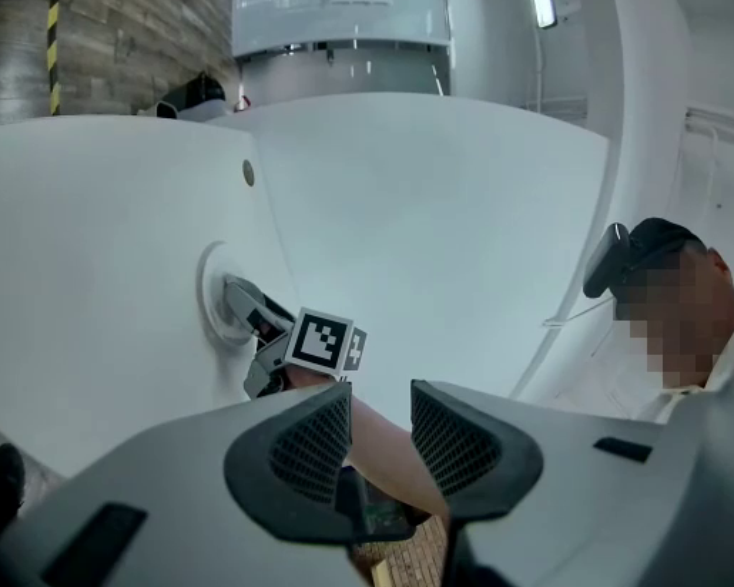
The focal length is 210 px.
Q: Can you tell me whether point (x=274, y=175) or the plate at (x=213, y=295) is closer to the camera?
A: the plate at (x=213, y=295)
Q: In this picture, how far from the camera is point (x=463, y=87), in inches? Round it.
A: 65 in
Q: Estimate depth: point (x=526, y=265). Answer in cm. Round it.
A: 80 cm
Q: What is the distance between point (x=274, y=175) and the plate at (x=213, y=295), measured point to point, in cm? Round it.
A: 40 cm
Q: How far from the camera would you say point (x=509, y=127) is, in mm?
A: 480 mm
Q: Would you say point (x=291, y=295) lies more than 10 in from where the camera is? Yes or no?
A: yes
